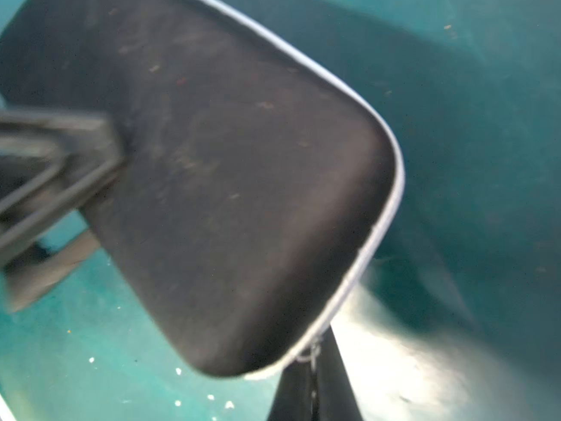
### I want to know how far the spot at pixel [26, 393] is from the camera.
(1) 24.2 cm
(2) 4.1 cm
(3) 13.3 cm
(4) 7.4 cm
1

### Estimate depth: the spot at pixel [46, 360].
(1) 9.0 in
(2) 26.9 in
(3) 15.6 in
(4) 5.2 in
1

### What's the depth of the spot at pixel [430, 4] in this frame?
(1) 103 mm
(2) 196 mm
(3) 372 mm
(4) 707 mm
1

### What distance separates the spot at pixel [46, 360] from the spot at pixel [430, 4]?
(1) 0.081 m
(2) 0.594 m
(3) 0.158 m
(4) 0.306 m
4

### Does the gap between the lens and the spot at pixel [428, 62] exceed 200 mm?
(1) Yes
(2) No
2

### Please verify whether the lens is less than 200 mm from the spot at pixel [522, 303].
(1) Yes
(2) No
1

